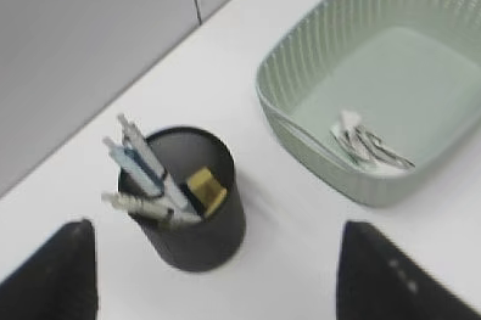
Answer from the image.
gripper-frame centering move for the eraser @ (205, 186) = left by 0.1 cm; down by 13.7 cm
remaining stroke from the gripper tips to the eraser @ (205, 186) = 27.6 cm
